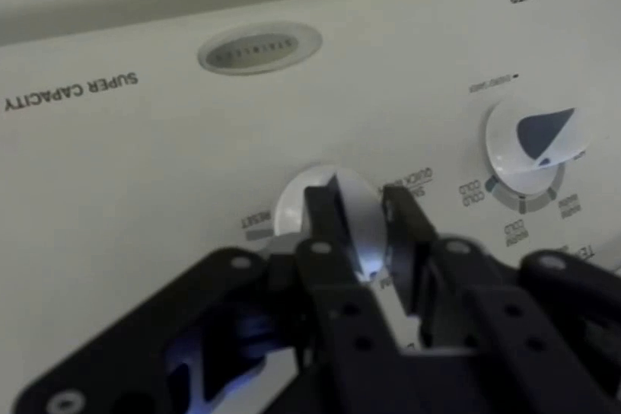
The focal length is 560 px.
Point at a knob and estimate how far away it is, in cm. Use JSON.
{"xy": [534, 136], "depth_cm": 21.2}
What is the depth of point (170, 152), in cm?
17.0
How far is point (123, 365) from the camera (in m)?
0.090
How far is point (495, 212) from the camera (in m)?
0.217
